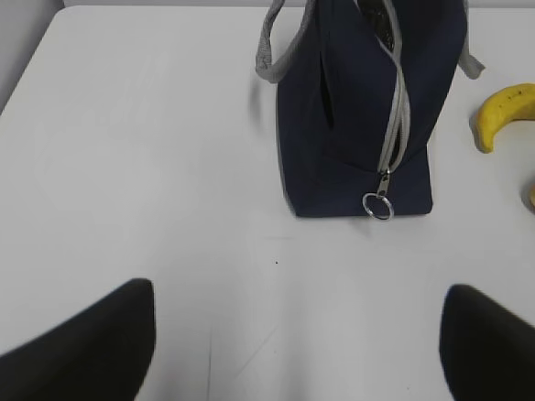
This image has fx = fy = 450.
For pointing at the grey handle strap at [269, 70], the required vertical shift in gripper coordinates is up.
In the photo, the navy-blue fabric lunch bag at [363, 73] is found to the right of the gripper.
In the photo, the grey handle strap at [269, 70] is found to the left of the gripper.
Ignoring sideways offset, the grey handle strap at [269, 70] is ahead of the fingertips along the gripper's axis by 36.1 cm.
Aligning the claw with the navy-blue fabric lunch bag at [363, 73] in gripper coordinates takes 4.6 cm right and 4.4 cm up.
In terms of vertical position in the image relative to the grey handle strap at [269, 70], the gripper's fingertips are further down.
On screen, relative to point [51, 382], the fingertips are higher.
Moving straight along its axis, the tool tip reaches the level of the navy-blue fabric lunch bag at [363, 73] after 23.4 cm.
